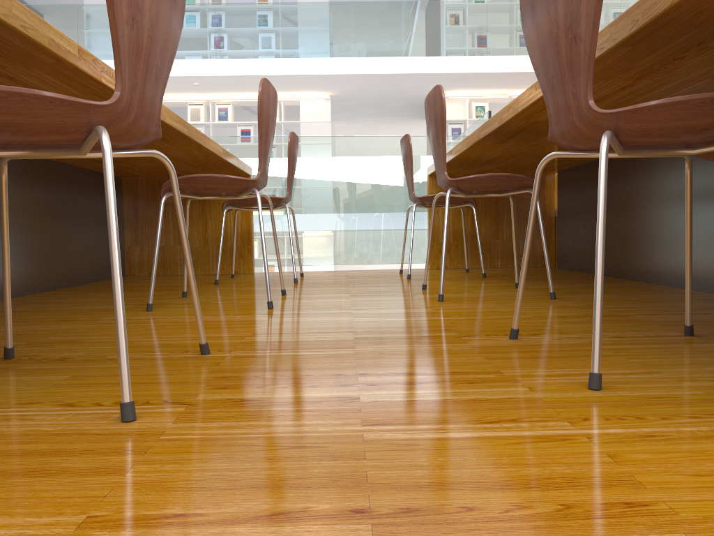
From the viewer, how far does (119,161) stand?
2746mm

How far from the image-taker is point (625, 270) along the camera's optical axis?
8.90 feet

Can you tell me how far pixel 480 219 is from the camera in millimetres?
3699

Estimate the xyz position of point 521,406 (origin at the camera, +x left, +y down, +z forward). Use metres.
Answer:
(-0.21, 0.17, 0.77)

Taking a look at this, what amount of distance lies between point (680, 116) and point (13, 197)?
2287mm

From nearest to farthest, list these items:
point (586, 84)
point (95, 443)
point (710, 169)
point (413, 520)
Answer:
point (413, 520)
point (95, 443)
point (586, 84)
point (710, 169)

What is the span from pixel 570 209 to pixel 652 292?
4.28ft

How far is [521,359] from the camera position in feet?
3.46

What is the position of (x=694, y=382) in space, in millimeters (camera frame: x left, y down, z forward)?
(-482, 163, 882)

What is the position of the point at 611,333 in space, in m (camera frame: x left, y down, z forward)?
(-0.54, 0.14, 1.30)

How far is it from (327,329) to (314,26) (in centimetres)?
763

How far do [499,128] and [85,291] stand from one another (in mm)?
1773

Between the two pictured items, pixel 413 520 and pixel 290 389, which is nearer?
pixel 413 520

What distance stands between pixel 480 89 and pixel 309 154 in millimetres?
6287

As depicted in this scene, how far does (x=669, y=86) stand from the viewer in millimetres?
1472

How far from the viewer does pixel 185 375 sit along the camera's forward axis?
3.22 ft

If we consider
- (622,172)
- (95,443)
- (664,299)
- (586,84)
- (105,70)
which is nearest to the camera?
(95,443)

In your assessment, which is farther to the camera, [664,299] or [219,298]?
[219,298]

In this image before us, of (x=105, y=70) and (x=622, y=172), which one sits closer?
(x=105, y=70)

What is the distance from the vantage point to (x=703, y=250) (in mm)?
2123

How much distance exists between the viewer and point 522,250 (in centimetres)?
371

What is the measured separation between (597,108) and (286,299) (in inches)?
53.5

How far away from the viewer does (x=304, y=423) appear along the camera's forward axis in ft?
2.35
